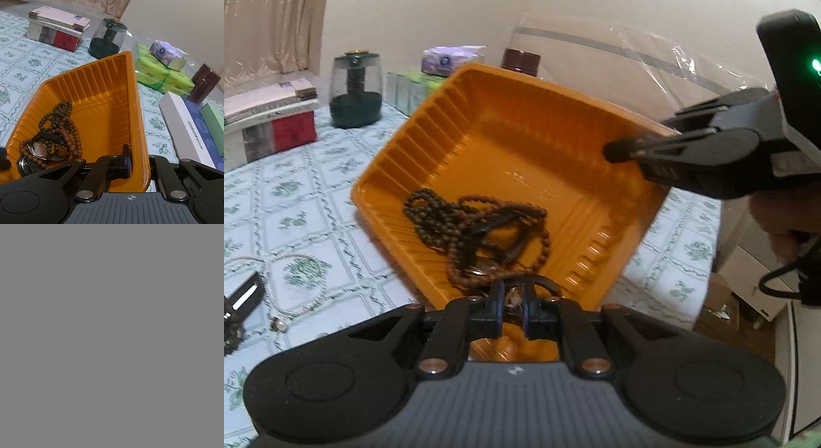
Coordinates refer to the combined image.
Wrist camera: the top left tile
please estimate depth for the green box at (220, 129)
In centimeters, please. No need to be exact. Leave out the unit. 38
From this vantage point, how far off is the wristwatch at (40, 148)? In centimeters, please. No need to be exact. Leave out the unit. 22
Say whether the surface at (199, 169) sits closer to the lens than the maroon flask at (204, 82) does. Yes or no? yes
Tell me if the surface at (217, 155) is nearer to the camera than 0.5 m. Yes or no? yes
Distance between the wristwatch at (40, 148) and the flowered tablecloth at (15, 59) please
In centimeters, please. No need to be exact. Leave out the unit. 33
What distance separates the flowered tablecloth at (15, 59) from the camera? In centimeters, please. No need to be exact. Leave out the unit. 39
